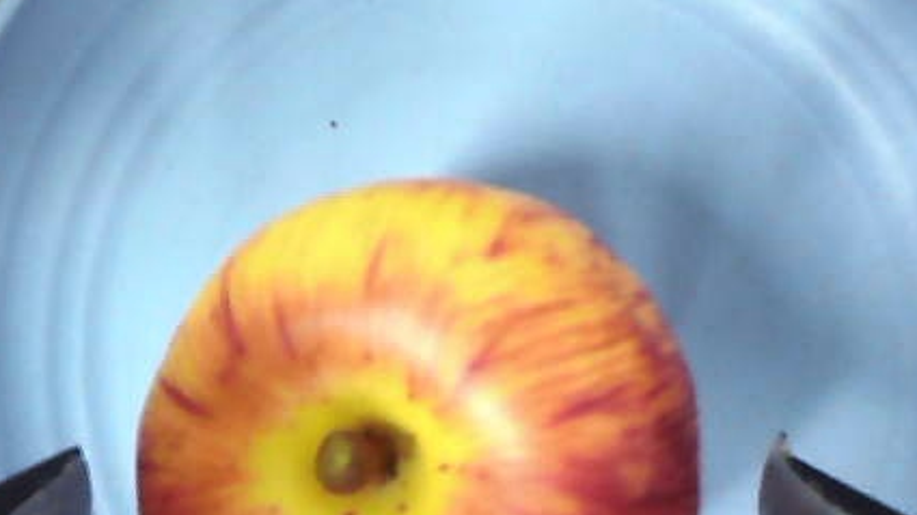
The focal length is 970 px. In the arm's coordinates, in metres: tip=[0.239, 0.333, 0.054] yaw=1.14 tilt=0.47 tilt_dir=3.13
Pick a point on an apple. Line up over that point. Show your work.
Apple: pixel (417, 436)
Spot straight below the gripper: (436, 475)
Error right in the image ≈ 0.003 m
Error up in the image ≈ 0.008 m
Image right, in the arm's axes = (cos(yaw), sin(yaw)) = (cos(1.14), sin(1.14)) = (0.418, 0.909)
Image up, in the arm's axes = (-sin(yaw), cos(yaw)) = (-0.909, 0.418)
Move = error right × image right + error up × image up = 0.003 × (0.418, 0.909) + 0.008 × (-0.909, 0.418) = (-0.006, 0.006) m
Target = tip + move = (0.239, 0.333) + (-0.006, 0.006) = (0.233, 0.339) m
Length of the move = √((-0.006)² + 0.006²) = 0.008 m
Lined up before the move (within 0.02 m)? 0.008 < 0.02, so yes
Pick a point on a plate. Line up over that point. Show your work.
Plate: pixel (691, 9)
Spot straight below the gripper: (436, 475)
Error right in the image ≈ 0.035 m
Error up in the image ≈ 0.071 m
Image right, in the arm's axes = (cos(yaw), sin(yaw)) = (cos(1.14), sin(1.14)) = (0.418, 0.909)
Image up, in the arm's axes = (-sin(yaw), cos(yaw)) = (-0.909, 0.418)
Move = error right × image right + error up × image up = 0.035 × (0.418, 0.909) + 0.071 × (-0.909, 0.418) = (-0.050, 0.061) m
Target = tip + move = (0.239, 0.333) + (-0.050, 0.061) = (0.189, 0.394) m
Length of the move = √((-0.050)² + 0.061²) = 0.079 m
Lined up before the move (within 0.02 m)? 0.079 ≥ 0.02, so no
